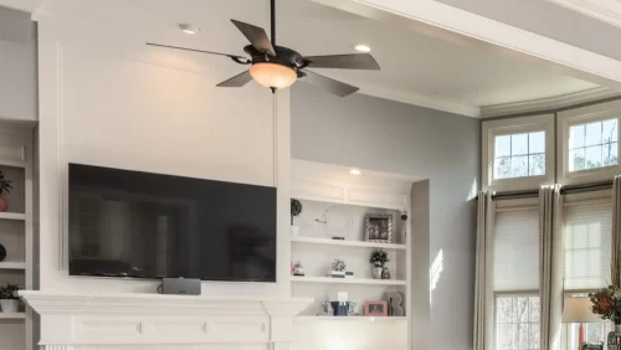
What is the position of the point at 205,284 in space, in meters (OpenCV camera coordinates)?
(-0.88, 0.92, 6.41)

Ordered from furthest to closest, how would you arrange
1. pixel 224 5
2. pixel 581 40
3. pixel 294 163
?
pixel 294 163 → pixel 224 5 → pixel 581 40

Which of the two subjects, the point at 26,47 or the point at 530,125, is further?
the point at 530,125

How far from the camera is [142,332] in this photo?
589 cm

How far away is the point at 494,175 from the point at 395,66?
2.25 meters

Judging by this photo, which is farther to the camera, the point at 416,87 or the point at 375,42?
the point at 416,87

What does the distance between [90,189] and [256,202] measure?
60.0 inches

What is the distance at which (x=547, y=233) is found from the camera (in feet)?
26.5

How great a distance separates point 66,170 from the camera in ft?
18.9

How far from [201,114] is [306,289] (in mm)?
2319

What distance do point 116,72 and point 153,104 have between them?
0.40 meters

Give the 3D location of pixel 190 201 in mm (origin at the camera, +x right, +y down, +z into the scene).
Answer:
(-991, 221, 6320)

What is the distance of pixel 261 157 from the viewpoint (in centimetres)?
688

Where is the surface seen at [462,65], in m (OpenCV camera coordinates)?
(1.45, -1.05, 7.25)

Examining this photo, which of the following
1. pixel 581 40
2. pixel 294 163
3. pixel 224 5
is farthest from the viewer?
pixel 294 163

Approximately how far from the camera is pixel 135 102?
20.3ft

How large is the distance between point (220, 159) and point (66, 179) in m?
1.39

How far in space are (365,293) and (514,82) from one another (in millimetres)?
2743

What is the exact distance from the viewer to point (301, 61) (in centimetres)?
507

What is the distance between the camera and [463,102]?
341 inches

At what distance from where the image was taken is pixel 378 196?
8.49 m

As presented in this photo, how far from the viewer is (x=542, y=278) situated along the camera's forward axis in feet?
26.4

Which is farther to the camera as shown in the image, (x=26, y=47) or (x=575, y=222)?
(x=575, y=222)
